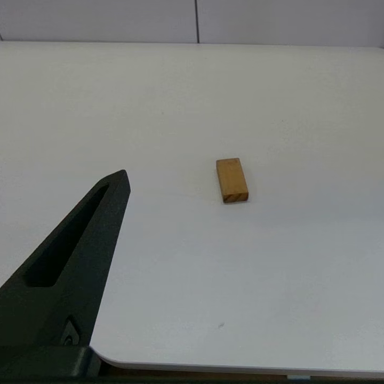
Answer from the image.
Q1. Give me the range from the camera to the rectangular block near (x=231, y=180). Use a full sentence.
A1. The distance between the lens and the rectangular block near (x=231, y=180) is 39.7 centimetres.

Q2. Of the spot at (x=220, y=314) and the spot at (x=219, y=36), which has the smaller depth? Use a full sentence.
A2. Looking at the spot at (x=220, y=314) and the spot at (x=219, y=36), the camera sits closer to the spot at (x=220, y=314).

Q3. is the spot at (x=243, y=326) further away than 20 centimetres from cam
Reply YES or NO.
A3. YES.

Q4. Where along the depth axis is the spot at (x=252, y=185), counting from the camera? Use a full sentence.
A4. The spot at (x=252, y=185) appears at a camera distance of 41.2 centimetres.

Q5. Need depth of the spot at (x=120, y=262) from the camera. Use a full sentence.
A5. The spot at (x=120, y=262) has a depth from the camera of 35.1 centimetres.

